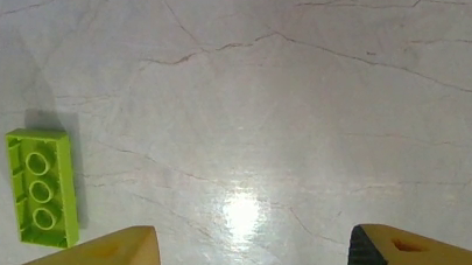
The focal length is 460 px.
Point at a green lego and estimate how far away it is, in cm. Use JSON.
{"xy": [43, 188], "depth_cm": 24.8}
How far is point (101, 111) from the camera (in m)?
0.236
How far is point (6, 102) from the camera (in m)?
0.248
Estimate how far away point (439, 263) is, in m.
0.072
